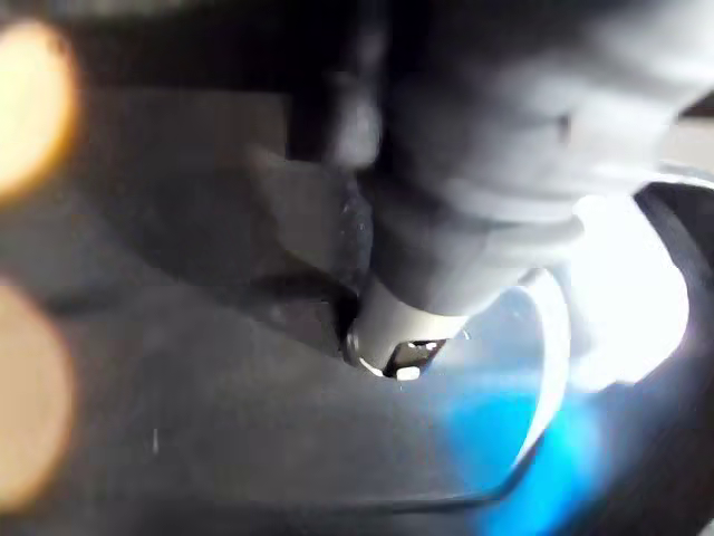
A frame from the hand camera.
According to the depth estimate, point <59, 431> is 0.103 m from the camera.
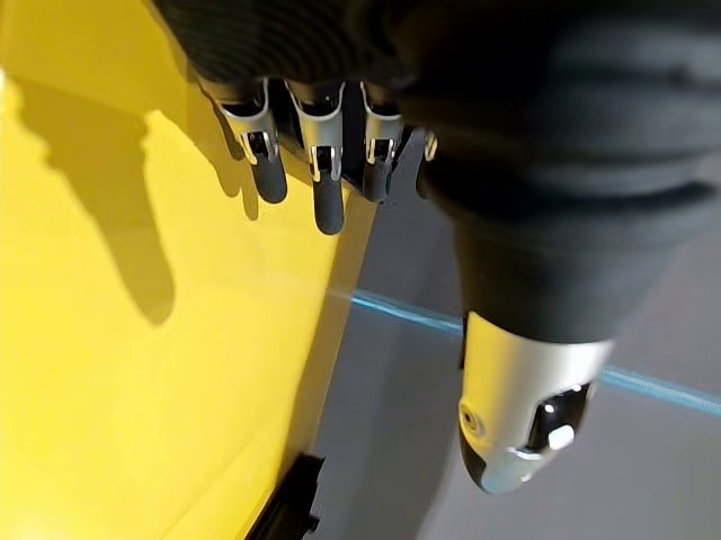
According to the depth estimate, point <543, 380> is 0.074 m from the camera.
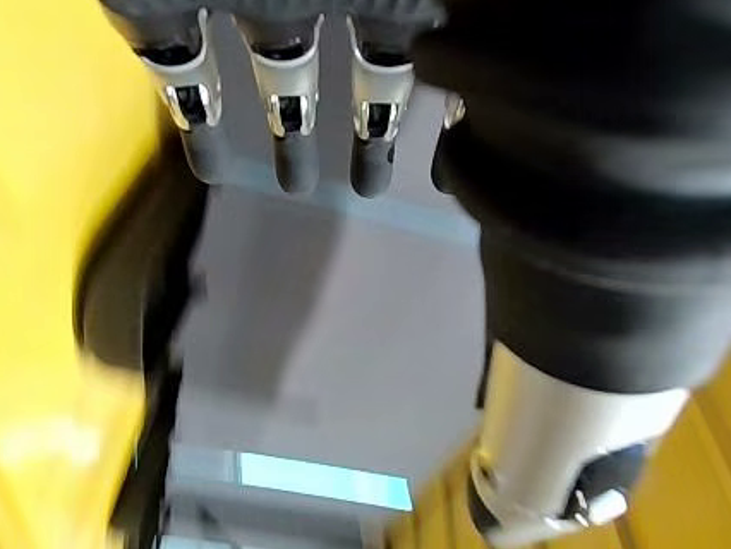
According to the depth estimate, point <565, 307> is 0.080 m from the camera.
